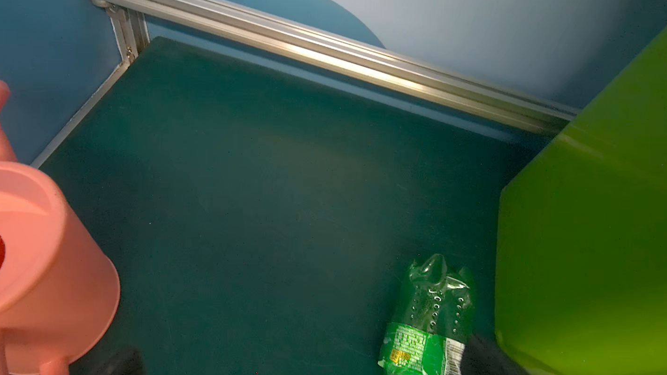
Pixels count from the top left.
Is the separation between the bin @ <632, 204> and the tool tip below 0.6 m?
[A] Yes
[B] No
A
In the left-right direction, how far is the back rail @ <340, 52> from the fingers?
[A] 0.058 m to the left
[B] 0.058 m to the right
B
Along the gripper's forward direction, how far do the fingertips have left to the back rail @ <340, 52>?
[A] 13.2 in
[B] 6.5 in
A
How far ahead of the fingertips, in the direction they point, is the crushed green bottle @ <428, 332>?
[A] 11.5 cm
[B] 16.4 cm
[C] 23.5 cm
A
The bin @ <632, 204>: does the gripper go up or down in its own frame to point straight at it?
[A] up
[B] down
B
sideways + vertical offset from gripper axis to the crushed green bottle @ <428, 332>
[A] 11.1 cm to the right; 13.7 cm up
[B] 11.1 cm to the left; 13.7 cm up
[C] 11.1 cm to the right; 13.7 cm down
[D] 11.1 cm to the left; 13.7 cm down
C
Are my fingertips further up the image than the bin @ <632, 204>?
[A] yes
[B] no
B
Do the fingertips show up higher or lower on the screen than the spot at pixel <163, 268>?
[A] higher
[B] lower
B
